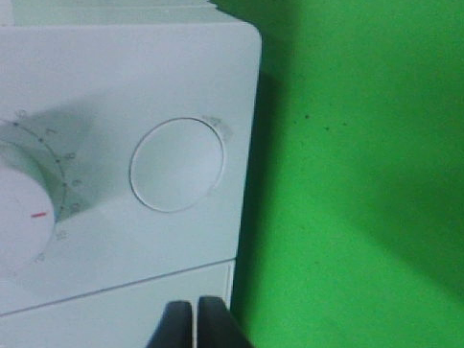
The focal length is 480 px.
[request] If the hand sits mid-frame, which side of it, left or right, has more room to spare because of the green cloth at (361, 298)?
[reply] left
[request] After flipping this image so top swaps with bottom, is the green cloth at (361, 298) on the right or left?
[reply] right
